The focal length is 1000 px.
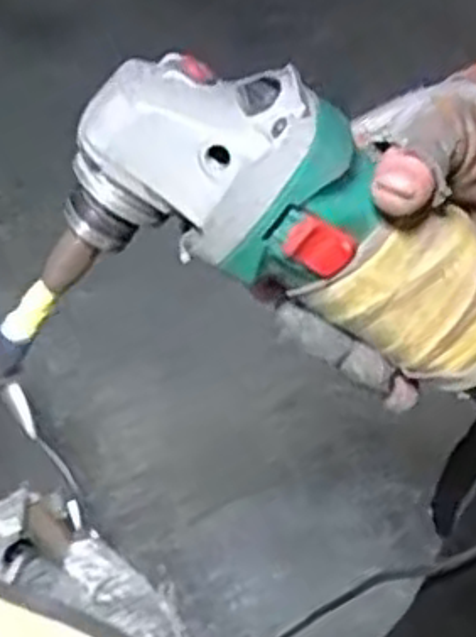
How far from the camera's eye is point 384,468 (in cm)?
132.9

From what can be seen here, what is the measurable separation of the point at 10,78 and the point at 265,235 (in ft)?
5.197

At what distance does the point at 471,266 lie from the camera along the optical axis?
0.383 m

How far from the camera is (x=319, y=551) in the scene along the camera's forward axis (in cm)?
128.6

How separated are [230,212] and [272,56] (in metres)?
1.456

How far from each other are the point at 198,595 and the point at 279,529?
0.135 m

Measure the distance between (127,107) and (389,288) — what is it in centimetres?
11.7

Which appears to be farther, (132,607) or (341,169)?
(132,607)

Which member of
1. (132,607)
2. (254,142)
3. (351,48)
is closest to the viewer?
(254,142)

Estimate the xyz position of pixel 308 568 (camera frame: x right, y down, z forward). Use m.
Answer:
(0.091, 0.321, 1.276)

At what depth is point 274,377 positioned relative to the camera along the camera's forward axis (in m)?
1.404

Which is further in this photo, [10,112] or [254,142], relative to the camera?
[10,112]

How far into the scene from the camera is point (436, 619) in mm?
740

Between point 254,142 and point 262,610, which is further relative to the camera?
point 262,610

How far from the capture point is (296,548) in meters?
1.288

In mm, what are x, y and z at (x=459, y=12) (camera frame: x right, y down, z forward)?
(408, -561, 1822)

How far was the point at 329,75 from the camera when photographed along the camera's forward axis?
173.0 centimetres

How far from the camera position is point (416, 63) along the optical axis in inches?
70.22

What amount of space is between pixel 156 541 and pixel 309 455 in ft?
0.768

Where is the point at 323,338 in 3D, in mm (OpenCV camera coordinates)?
(34, 8, 400)

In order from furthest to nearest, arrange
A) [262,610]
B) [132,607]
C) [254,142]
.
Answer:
[262,610]
[132,607]
[254,142]

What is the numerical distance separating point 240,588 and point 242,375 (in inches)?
11.82

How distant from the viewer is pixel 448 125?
1.226 feet
